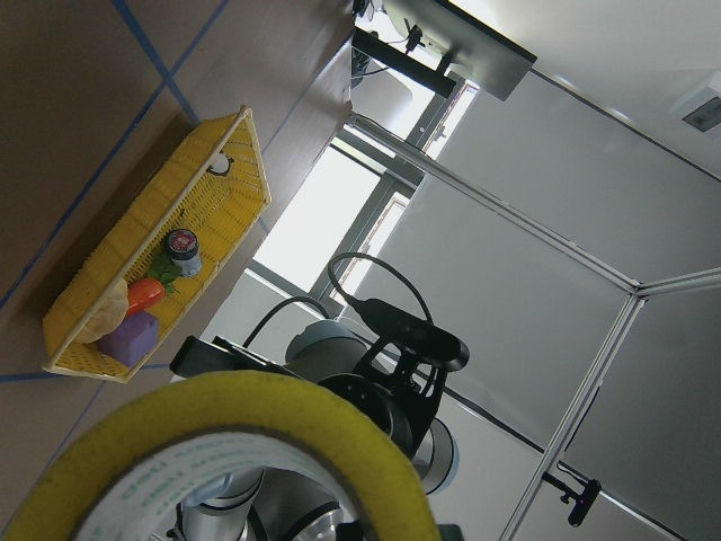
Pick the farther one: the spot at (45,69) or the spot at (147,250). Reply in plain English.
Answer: The spot at (147,250) is further away.
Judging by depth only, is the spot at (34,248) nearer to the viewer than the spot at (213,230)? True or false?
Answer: true
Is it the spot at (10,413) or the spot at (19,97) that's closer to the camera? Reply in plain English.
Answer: The spot at (19,97) is closer to the camera.
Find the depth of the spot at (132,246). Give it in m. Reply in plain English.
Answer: The camera is 0.621m from the spot at (132,246).
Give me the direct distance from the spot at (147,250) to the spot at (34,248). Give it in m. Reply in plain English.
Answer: About 0.229m.
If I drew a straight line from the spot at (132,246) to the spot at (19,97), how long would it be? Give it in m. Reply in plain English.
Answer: Estimated: 0.230m.
